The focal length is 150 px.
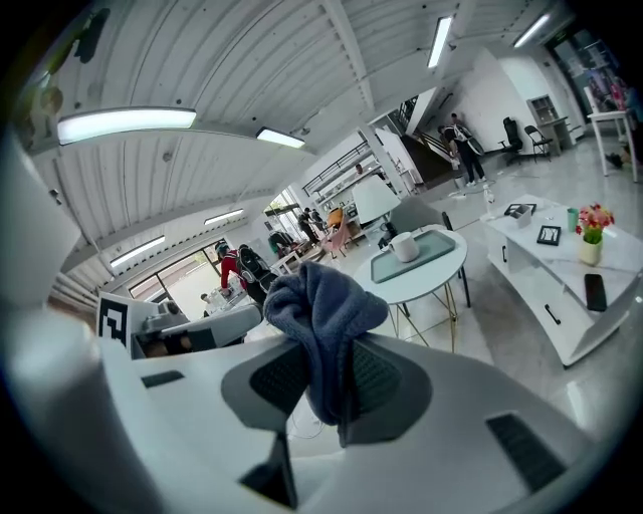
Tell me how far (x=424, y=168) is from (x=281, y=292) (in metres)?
5.514

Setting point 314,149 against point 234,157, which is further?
point 314,149

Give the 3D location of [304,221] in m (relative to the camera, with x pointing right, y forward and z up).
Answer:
(-0.577, 4.238, 0.965)

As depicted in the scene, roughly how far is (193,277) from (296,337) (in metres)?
4.880

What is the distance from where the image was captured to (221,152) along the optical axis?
71.08 inches

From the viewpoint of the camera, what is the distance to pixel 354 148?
3.785 metres

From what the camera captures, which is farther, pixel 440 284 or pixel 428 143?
pixel 428 143

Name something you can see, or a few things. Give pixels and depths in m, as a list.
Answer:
- mug [406, 247]: 0.496 m

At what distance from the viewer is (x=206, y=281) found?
3.648 m

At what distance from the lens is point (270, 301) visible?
9.7cm

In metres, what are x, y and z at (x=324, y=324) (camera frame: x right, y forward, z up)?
(-0.001, 0.088, -0.042)

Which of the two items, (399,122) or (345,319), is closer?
(345,319)

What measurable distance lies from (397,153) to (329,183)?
2599 mm

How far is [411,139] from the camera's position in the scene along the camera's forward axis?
12.559 ft

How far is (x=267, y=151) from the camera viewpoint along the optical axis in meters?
2.484

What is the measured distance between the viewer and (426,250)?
0.513m

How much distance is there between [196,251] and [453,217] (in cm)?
602.3

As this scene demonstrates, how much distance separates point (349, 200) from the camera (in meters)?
3.573
